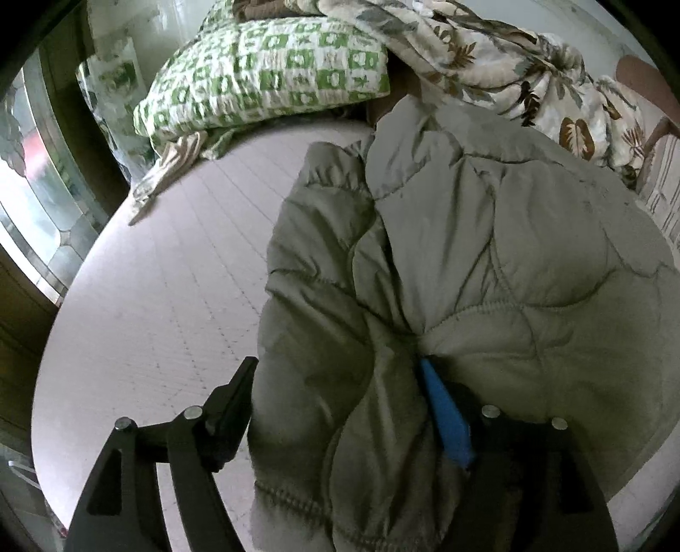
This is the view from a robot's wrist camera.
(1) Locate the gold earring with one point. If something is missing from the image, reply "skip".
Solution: skip
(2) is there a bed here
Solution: Yep.
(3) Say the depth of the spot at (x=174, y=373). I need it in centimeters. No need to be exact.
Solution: 18 centimeters.
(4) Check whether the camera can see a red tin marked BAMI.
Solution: Nope.
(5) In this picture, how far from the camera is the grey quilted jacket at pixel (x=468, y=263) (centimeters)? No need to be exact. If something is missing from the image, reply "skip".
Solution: 10 centimeters.
